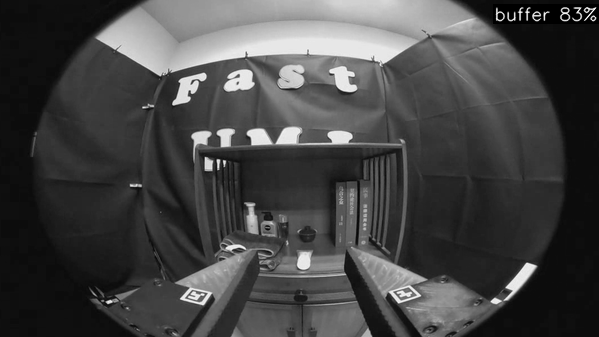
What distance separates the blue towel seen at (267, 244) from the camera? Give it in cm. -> Approximately 49.5 cm.
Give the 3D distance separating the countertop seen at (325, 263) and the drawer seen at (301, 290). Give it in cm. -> About 12.0 cm, straight-line.
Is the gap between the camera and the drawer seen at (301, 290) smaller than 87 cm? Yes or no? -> yes
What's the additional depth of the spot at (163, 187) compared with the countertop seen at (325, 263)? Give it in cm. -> 56.5 cm.
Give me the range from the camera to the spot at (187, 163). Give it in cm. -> Its depth is about 106.5 cm.
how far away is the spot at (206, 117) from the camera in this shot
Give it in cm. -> Maybe 111.3 cm.
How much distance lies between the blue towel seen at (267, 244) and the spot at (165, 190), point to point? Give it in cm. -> ~101.3 cm
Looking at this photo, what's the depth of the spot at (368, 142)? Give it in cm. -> 112.6 cm.
